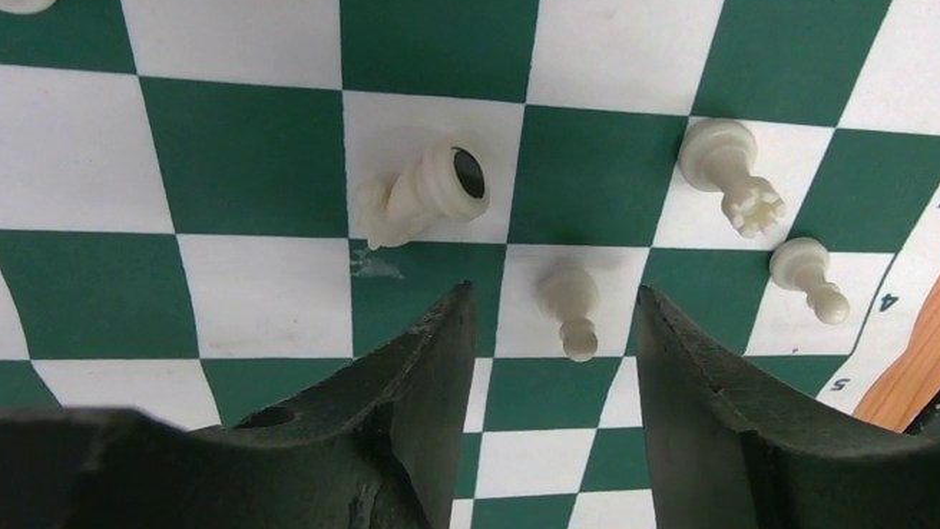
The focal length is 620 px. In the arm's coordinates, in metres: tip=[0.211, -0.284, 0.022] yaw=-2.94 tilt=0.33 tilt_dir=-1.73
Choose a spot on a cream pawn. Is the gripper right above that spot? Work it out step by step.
Cream pawn: at (569, 310)
Where the gripper would land: (550, 271)
Gap right in the image ≈ 0.004 m
Gap up in the image ≈ -0.007 m
Image right, in the arm's axes = (cos(yaw), sin(yaw)) = (cos(-2.94), sin(-2.94)) = (-0.980, -0.200)
Image up, in the arm's axes = (-sin(yaw), cos(yaw)) = (0.200, -0.980)
Move = gap right × image right + gap up × image up = 0.004 × (-0.980, -0.200) + (-0.007) × (0.200, -0.980) = (-0.005, 0.006) m
Target = tip + move = (0.211, -0.284) + (-0.005, 0.006) = (0.206, -0.278) m
Distance to move = √((-0.005)² + 0.006²) = 0.008 m
Lined up (within 0.02 m)? 0.008 < 0.02, so yes
